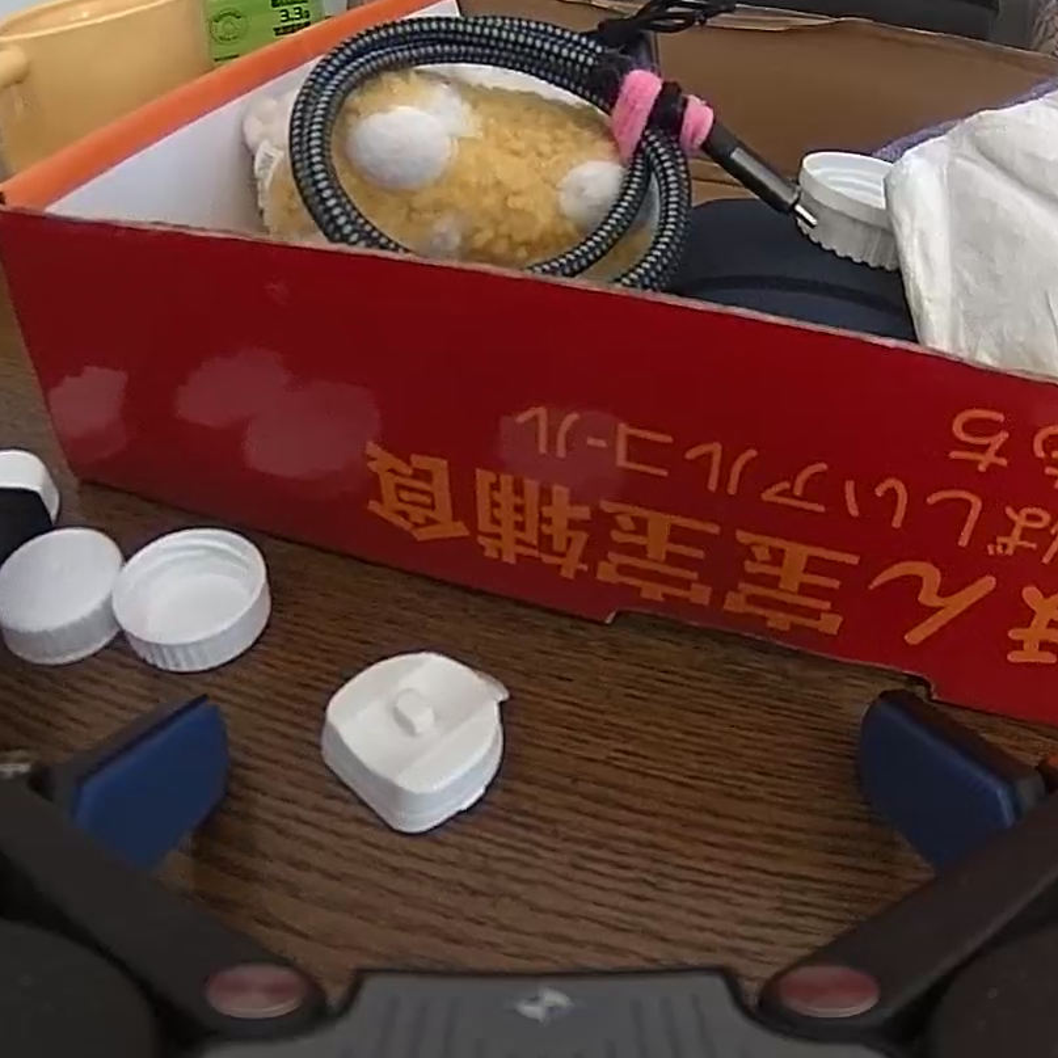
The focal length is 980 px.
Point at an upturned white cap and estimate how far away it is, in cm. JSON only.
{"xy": [192, 597], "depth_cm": 16.9}
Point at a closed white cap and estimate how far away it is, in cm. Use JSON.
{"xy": [55, 582], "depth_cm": 17.1}
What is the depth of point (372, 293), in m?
0.143
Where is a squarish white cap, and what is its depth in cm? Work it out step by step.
Location: (416, 737)
Opposite edges: (358, 798), (478, 671)
Span in pixels = √((478 - 358)² + (798 - 671)²) = 175 px
Physical span ≈ 2.8 cm
Distance from the camera = focal length · physical span / span in pixels = 980 · 2.8 / 175 = 15.7 cm
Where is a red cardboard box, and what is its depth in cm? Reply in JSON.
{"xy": [678, 487], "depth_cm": 14.7}
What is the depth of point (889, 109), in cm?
30.4
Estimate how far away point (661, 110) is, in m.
0.209
